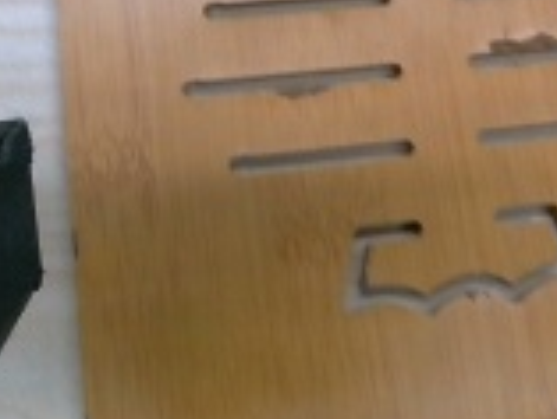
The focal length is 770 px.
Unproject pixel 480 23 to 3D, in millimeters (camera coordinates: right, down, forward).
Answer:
(41, -38, 153)

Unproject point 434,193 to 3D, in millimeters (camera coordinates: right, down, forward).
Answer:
(30, -3, 148)

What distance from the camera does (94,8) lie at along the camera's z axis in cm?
14.6

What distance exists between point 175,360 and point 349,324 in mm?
32

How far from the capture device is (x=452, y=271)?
0.147 metres

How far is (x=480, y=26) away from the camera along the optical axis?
15.3 centimetres

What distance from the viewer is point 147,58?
0.146 metres

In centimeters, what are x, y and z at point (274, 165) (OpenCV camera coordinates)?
(-0.1, -0.9, 14.6)

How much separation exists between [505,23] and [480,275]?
0.051 metres

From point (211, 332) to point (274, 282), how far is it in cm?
1.4

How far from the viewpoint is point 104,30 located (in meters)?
0.146

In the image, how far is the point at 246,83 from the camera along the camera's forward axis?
0.147m

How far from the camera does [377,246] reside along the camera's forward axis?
146 millimetres

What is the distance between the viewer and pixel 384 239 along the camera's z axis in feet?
0.480

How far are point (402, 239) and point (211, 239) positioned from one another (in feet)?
0.118

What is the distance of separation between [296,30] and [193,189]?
37 millimetres

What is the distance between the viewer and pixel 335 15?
150 mm
